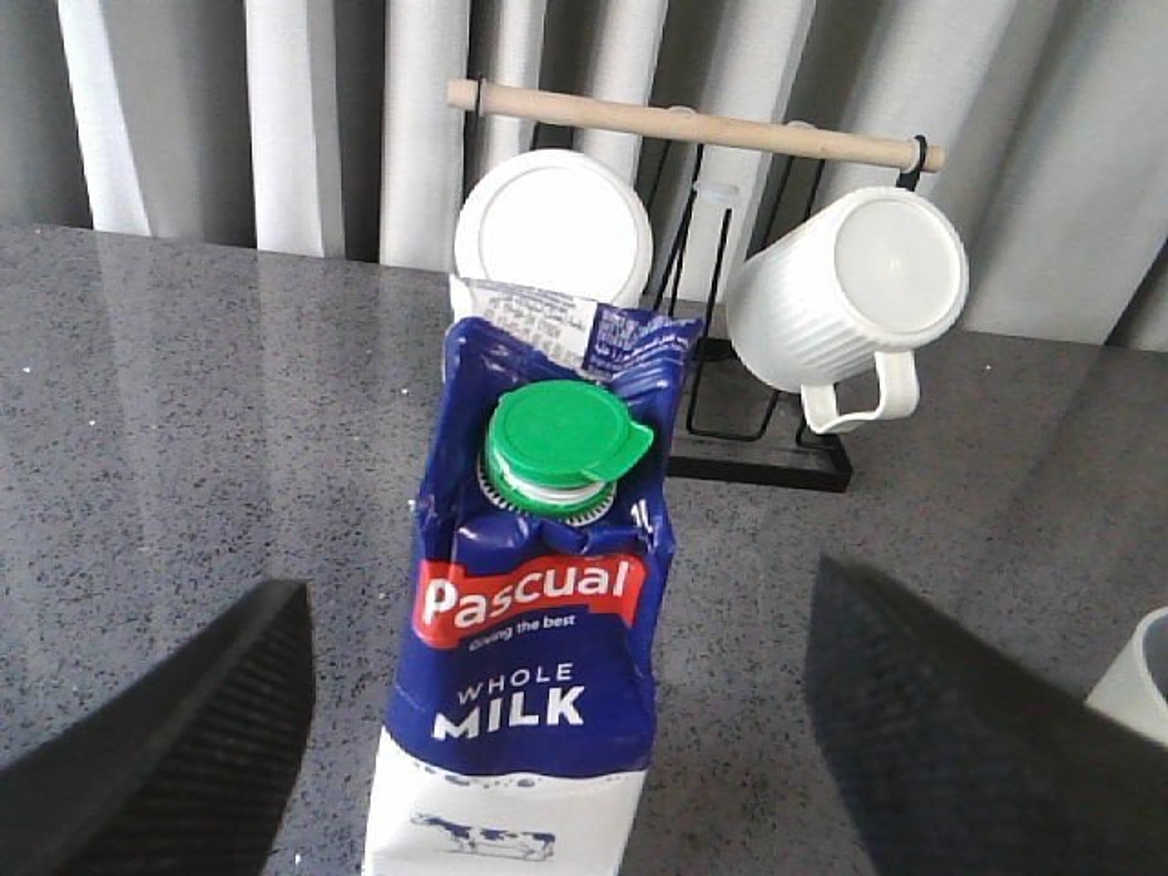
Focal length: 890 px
1. With focus locked on the green cap at pixel [566, 438], does the cup sit in front of the focus or behind the focus?
a. behind the focus b. in front of the focus
a. behind the focus
2. To check whether a tray fits between them, you run a ruler from the cup toward the green cap at pixel [566, 438]. Which way in the picture does it point, left or right?
a. right b. left
b. left
3. Say someone nudges the cup straight toward the middle of the picture. Would it slide right or left?
a. left b. right
a. left
4. Suppose the cup were placed in the green cap at pixel [566, 438]'s spot. Would it appear smaller in the camera image than it does now?
a. no b. yes
a. no
5. Would the green cap at pixel [566, 438] fit inside a box that only just holds the cup?
a. yes b. no
a. yes
6. Suppose a gap were cut just big enough for the cup to drop through. Could the green cap at pixel [566, 438] be dropped through it?
a. yes b. no
a. yes
